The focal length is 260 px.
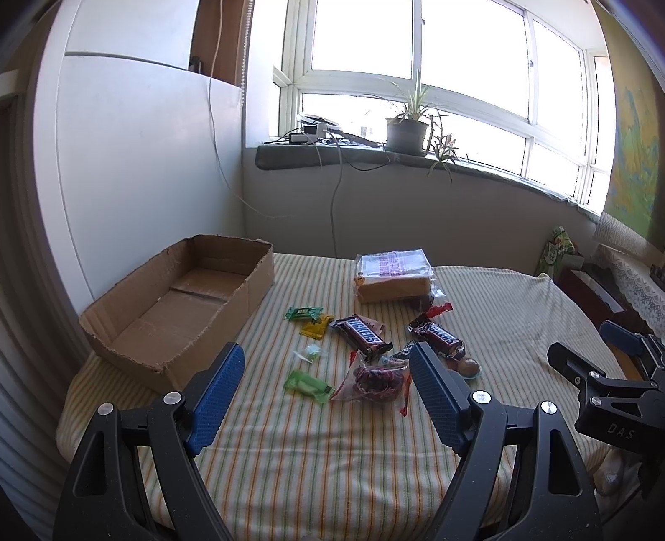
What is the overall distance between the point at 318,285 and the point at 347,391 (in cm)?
19.5

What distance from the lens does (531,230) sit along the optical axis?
2.523ft

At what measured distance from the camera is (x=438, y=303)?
33.8cm

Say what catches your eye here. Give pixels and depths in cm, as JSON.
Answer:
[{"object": "potted plant", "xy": [406, 128], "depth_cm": 67.2}, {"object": "yellow packet", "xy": [317, 326], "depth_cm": 30.6}, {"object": "empty cardboard box", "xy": [176, 308], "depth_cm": 30.9}, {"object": "white cabinet", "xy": [135, 165], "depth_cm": 28.6}]

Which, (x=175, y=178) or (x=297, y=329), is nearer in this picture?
(x=297, y=329)

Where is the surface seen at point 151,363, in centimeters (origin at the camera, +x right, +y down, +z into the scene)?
(-20.1, 10.2, 22.0)

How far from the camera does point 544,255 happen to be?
792mm

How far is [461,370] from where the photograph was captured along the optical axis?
0.245 m

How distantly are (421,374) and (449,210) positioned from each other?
781mm

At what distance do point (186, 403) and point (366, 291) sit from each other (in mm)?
297

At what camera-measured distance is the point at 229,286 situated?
0.367 m

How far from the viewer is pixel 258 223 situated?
81.0 cm

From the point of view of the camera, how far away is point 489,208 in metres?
0.745

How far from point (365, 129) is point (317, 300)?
4.239ft

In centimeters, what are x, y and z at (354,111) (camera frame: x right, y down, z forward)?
(12.8, -91.2, 126.9)

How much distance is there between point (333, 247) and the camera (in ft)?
2.702

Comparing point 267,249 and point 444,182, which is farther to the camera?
point 444,182

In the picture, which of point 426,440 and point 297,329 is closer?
point 426,440
